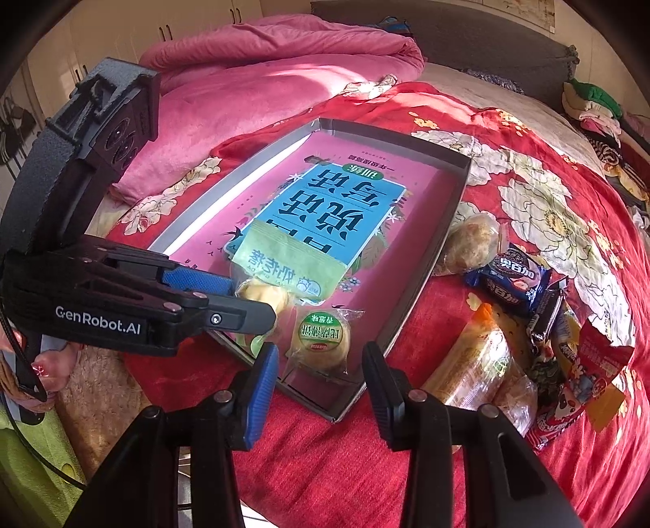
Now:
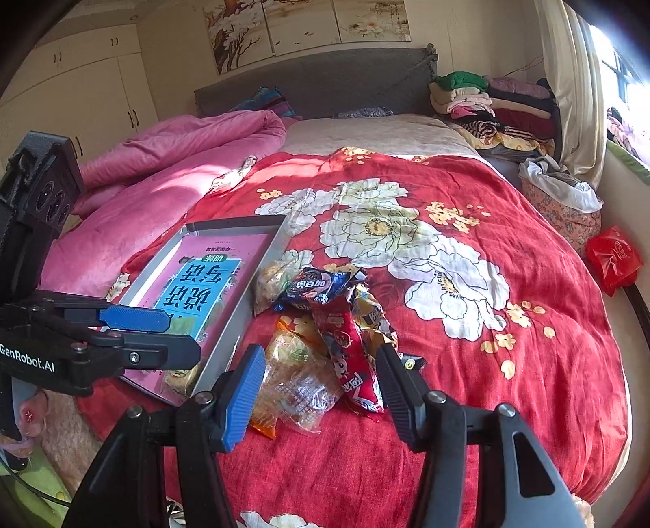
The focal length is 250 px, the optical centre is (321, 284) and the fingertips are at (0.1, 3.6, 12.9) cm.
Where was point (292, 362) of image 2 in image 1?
[494, 374]
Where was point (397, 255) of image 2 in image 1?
[580, 270]
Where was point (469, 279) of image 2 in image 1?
[619, 330]
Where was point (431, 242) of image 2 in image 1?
[604, 272]
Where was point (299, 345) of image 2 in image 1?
[506, 352]
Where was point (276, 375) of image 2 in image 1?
[479, 392]
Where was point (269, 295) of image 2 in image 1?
[468, 261]
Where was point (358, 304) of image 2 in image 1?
[569, 324]
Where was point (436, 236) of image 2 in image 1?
[605, 267]
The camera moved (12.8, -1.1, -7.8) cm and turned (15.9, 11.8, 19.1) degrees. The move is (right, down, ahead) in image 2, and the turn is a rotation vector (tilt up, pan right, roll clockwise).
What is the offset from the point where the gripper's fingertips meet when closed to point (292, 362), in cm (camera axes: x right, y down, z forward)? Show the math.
Same point in image 1: (494, 374)
Lens distortion: too large to triangulate
Depth by eye ≈ 20.7 cm
Right of the camera ≈ -2.5 cm
Down from the camera ≈ 6.7 cm
Offset = (right, down, depth) − fingertips = (-2.5, 6.7, 20.7) − (0.1, 3.6, 12.9) = (-2.6, 3.1, 7.8) cm
Between the fingers? no
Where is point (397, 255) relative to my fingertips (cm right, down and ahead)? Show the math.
Same point in image 1: (580, 270)
Lens distortion: too large to triangulate
Depth by eye ≈ 28.7 cm
Right of the camera ≈ 9.1 cm
Down from the camera ≈ -3.5 cm
Offset = (right, down, depth) − fingertips = (9.1, -3.5, 28.7) − (0.1, 3.6, 12.9) = (9.0, -7.1, 15.8) cm
Between the fingers? no
